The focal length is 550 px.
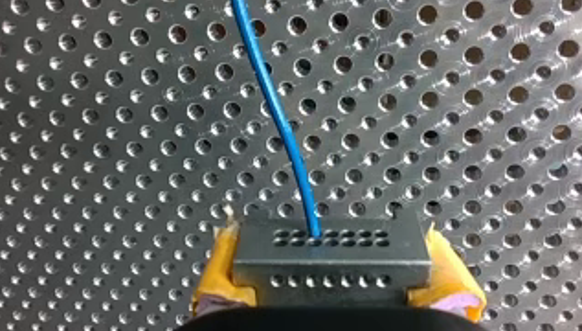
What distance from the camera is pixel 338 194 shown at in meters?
0.299

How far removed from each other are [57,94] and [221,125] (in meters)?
0.089

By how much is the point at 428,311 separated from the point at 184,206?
25.4 cm

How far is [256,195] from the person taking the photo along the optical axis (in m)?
0.307

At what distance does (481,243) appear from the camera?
29.0 cm

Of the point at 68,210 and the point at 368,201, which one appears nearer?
the point at 368,201

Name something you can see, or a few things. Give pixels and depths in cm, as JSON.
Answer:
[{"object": "perforated silver metal table", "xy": [575, 72], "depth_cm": 24.2}]

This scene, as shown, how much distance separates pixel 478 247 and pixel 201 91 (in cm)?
16.8

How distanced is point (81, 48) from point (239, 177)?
0.103 meters

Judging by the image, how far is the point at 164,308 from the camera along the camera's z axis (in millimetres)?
362

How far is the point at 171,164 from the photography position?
1.016ft

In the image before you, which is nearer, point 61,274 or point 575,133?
point 575,133

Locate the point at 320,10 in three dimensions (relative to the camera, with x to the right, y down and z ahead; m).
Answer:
(0.014, -0.071, 0.255)

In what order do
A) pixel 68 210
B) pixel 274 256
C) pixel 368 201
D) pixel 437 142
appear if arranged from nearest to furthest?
pixel 274 256 → pixel 437 142 → pixel 368 201 → pixel 68 210

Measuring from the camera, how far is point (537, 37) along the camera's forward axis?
240 mm

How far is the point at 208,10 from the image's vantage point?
0.874ft

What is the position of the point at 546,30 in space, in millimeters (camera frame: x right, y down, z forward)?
(113, -60, 239)

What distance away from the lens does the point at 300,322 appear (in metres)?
0.082
